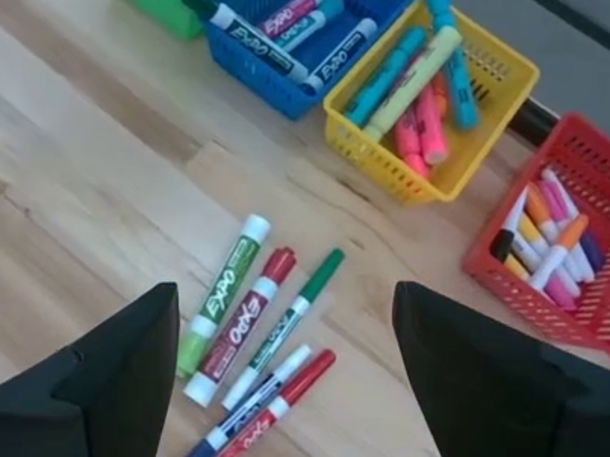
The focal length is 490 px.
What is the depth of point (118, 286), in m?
0.342
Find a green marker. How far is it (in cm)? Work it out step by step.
Position in the image: (318, 280)
Endpoints: (226, 408), (340, 250)
Size in the image = √((340 − 226)² + (408 − 250)²) = 195 px
Actual size ≈ 13.6 cm
Depth = focal length × actual size ÷ size in the image = 490 × 13.6 ÷ 195 = 34.2 cm
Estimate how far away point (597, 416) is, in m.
0.054
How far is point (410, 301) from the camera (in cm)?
9.7
